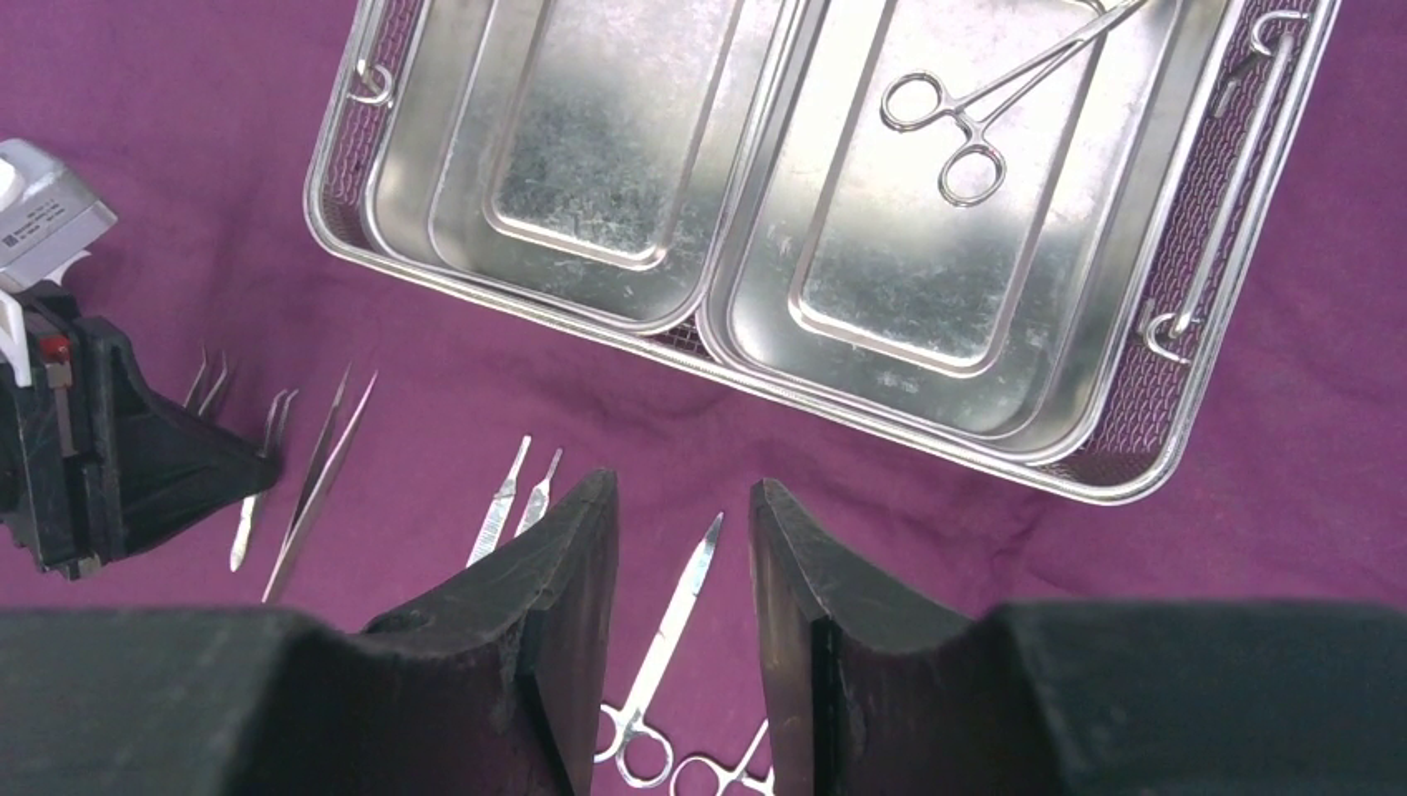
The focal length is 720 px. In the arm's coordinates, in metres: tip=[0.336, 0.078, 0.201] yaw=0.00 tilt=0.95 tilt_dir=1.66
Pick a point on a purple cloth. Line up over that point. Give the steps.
Purple cloth: at (168, 90)
Spot straight below the gripper: (738, 474)
Offset right in the picture ≈ -0.302 m
Offset up in the picture ≈ 0.204 m
Picture right, in the arm's axes = (cos(yaw), sin(yaw)) = (cos(0.00), sin(0.00)) = (1.000, 0.000)
Picture up, in the arm's axes = (-sin(yaw), cos(yaw)) = (0.000, 1.000)
Move = offset right × picture right + offset up × picture up = -0.302 × (1.000, 0.000) + 0.204 × (0.000, 1.000) = (-0.302, 0.204) m
New position = tip + move = (0.336, 0.078) + (-0.302, 0.204) = (0.034, 0.282) m
Length of the move = √((-0.302)² + 0.204²) = 0.364 m
Lined up to begin with (within 0.02 m)? 0.364 ≥ 0.02, so no
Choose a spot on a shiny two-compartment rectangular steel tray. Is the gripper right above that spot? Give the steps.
Shiny two-compartment rectangular steel tray: at (623, 166)
Spot straight below the gripper: (738, 474)
Offset right in the picture ≈ -0.052 m
Offset up in the picture ≈ 0.144 m
Picture right, in the arm's axes = (cos(yaw), sin(yaw)) = (cos(0.00), sin(0.00)) = (1.000, 0.000)
Picture up, in the arm's axes = (-sin(yaw), cos(yaw)) = (0.000, 1.000)
Move = offset right × picture right + offset up × picture up = -0.052 × (1.000, 0.000) + 0.144 × (0.000, 1.000) = (-0.052, 0.144) m
New position = tip + move = (0.336, 0.078) + (-0.052, 0.144) = (0.284, 0.222) m
Length of the move = √((-0.052)² + 0.144²) = 0.153 m
Lined up (within 0.02 m)? 0.153 ≥ 0.02, so no
